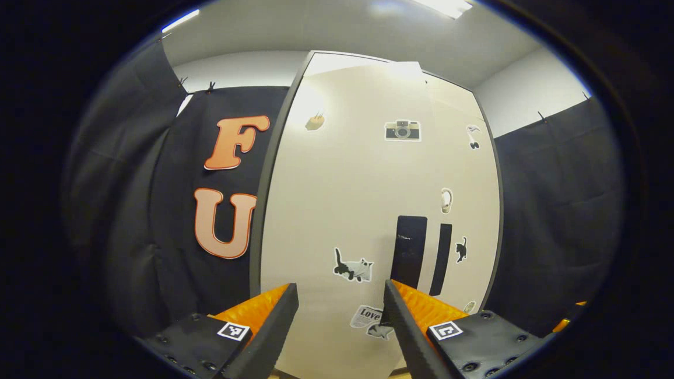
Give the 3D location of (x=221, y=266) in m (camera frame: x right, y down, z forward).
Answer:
(-0.521, 0.384, 0.653)

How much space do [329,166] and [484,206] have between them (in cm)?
32.9

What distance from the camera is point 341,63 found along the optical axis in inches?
15.24

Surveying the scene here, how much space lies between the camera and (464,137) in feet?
1.106

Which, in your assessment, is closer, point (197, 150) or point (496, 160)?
point (496, 160)

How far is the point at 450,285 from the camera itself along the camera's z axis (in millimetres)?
258

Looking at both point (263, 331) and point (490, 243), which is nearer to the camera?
point (263, 331)

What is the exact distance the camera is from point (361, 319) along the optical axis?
0.759ft

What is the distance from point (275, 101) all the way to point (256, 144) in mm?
327

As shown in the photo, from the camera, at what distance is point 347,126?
1.024 ft

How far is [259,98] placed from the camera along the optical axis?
0.869 metres

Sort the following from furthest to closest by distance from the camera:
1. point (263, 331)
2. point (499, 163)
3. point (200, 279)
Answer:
point (200, 279)
point (499, 163)
point (263, 331)

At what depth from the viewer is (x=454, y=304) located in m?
0.249

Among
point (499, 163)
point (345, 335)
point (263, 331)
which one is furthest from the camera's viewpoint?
point (499, 163)

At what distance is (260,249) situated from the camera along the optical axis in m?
0.261

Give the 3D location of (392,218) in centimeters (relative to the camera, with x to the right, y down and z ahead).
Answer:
(8.2, 4.8, 26.4)

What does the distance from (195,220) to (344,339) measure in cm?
80.0

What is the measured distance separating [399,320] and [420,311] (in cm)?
1.6

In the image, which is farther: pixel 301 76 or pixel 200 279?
pixel 200 279

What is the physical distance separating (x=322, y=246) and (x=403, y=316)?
190 mm

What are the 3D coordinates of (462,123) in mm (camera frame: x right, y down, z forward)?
(297, -184, 349)

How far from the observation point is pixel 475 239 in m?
0.281

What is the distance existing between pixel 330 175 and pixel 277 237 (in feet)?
0.452
